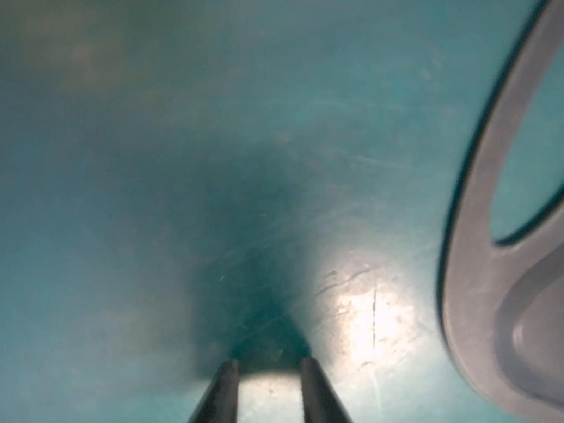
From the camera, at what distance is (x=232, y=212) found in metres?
0.084

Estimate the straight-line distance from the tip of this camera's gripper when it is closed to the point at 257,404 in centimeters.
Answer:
2.3

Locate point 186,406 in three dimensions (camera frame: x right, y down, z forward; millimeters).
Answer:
(-41, 78, 96)

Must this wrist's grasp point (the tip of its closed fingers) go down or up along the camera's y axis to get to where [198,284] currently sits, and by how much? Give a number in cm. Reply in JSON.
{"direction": "up", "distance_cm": 2.9}

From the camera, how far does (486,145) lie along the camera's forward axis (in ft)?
0.268

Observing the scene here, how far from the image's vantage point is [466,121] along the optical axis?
8.1 cm

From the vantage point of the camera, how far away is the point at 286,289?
3.49 inches

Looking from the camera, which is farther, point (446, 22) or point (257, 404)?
point (257, 404)

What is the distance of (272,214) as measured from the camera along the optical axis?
0.084 meters

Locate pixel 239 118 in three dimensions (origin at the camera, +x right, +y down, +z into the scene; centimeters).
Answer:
(-1.4, -2.9, 7.9)

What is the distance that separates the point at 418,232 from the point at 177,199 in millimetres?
86

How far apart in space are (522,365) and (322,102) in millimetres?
123

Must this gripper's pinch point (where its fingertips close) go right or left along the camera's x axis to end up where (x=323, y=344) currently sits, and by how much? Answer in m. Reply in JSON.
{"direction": "right", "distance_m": 0.020}

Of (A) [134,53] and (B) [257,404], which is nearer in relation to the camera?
(A) [134,53]

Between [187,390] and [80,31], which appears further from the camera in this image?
[187,390]

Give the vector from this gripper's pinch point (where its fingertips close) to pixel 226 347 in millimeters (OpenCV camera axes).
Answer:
(-18, -4, -1)

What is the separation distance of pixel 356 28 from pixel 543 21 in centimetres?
5.4

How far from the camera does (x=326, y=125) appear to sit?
80mm

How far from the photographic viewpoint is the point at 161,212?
8.3cm

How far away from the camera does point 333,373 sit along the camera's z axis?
9.4 cm

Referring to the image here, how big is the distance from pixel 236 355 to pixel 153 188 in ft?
0.224

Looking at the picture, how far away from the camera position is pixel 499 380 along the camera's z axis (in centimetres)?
9.6

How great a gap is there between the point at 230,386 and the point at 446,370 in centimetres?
8.5

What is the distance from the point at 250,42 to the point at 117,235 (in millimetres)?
77

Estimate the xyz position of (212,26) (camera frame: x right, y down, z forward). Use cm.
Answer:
(-2.2, -5.3, 7.5)
